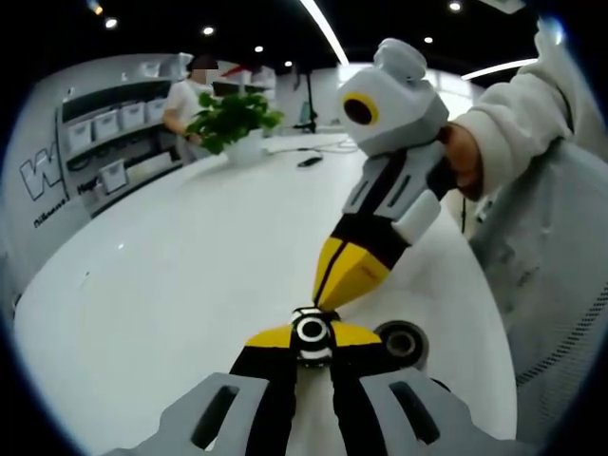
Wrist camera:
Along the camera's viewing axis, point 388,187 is 0.14 metres out.
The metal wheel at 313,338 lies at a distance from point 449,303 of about 0.13 metres.
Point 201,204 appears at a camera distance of 0.39 metres.
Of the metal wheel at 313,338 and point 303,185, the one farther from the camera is point 303,185.
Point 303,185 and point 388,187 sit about 0.29 metres from each other.
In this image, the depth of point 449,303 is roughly 0.14 metres.
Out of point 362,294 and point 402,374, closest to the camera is point 402,374.
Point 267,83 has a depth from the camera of 3.39 metres.
